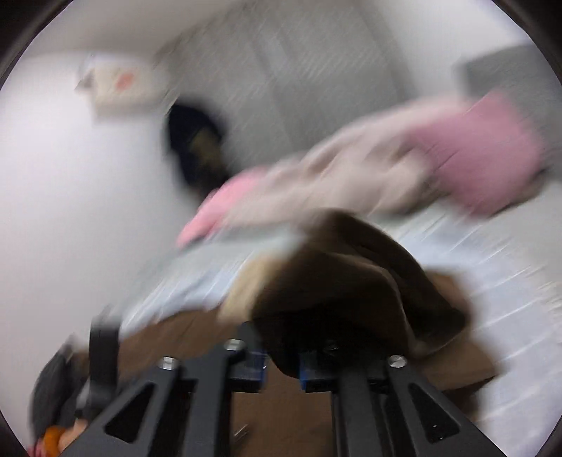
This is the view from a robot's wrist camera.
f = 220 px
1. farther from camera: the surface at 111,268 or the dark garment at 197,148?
Out of the surface at 111,268 and the dark garment at 197,148, the one further from the camera is the dark garment at 197,148.
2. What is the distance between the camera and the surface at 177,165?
Seen from the camera, the surface at 177,165 lies at a depth of 5.8 feet.
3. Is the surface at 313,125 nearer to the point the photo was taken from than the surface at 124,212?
No.
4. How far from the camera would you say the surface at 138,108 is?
The distance between the camera and the surface at 138,108 comes out to 4.6 feet.
